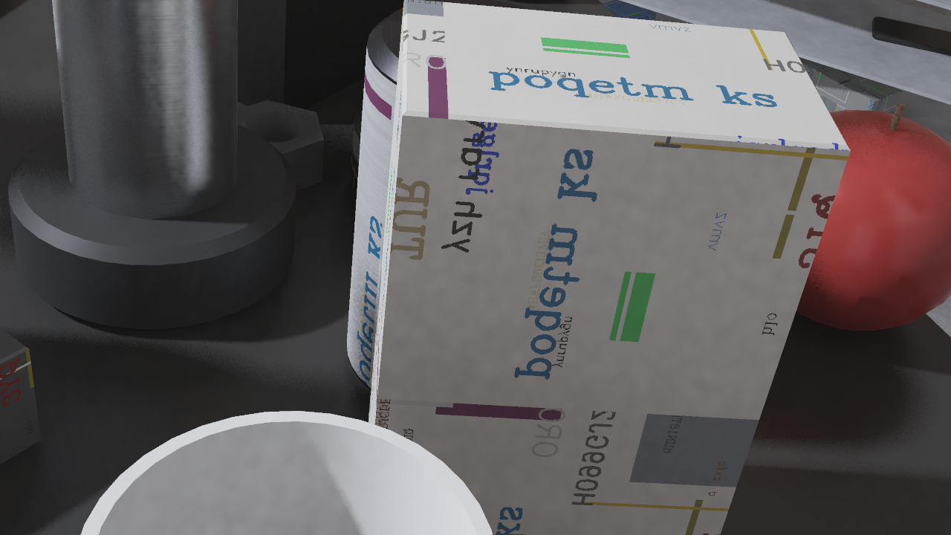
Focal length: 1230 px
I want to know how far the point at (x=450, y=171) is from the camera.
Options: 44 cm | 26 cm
26 cm
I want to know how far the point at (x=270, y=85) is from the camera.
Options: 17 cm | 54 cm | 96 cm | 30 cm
54 cm
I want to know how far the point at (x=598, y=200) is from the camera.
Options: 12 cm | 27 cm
27 cm
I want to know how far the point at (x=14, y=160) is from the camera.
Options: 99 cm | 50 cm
50 cm
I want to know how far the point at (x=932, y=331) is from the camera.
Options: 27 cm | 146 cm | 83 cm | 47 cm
47 cm
